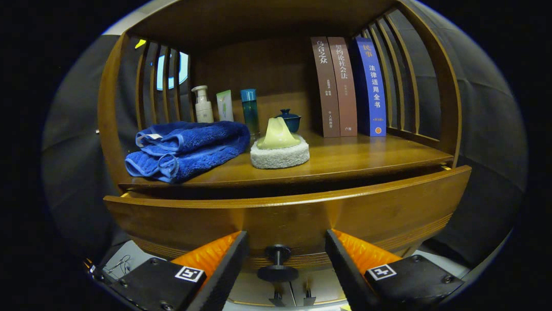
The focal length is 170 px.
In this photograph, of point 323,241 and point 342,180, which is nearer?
point 323,241

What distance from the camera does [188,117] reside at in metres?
0.446

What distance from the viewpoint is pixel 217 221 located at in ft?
0.402

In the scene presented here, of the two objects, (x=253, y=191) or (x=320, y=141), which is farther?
(x=320, y=141)

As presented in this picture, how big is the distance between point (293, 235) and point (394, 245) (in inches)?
4.46

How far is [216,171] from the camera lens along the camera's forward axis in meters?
0.201

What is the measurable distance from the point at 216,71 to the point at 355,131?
45.7 centimetres

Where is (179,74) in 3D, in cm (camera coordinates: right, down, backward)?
(-29.4, -28.5, -39.1)

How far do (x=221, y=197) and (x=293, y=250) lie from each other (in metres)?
0.099

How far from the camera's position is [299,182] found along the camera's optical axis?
6.31 inches

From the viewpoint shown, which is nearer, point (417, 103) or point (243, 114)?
point (417, 103)

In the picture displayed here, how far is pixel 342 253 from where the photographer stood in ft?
0.280

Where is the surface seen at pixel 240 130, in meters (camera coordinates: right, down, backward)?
(-0.062, -0.050, -0.288)

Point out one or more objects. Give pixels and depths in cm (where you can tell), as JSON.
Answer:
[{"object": "countertop", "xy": [364, 160], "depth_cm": 18.2}, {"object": "dark teapot", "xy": [289, 121]}, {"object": "folded blue towel", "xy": [185, 150], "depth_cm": 19.4}]

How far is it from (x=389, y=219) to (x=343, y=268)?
7.8 cm

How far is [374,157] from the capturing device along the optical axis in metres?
0.187

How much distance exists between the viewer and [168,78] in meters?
0.322

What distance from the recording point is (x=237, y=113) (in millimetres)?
486
